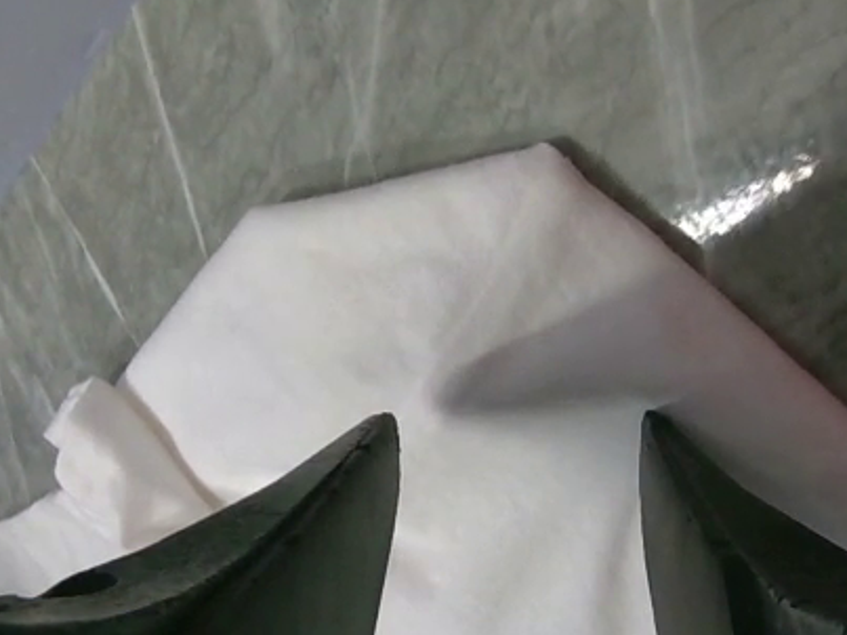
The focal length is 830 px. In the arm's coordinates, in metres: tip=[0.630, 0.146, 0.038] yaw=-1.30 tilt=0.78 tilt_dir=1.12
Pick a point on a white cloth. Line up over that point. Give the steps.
White cloth: at (484, 303)
Going straight down, the gripper lands at: (553, 411)
Gap right in the picture ≈ -0.017 m
Gap up in the picture ≈ 0.018 m
Picture right, in the arm's axes = (cos(yaw), sin(yaw)) = (cos(-1.30), sin(-1.30)) = (0.267, -0.964)
Picture up, in the arm's axes = (-sin(yaw), cos(yaw)) = (0.964, 0.267)
Move = gap right · picture right + gap up · picture up = -0.017 · (0.267, -0.964) + 0.018 · (0.964, 0.267) = (0.013, 0.021) m
Target = tip + move = (0.630, 0.146) + (0.013, 0.021) = (0.643, 0.167) m
Length of the move = √(0.013² + 0.021²) = 0.025 m
Lined up before moving (within 0.02 m)? 0.025 ≥ 0.02, so no
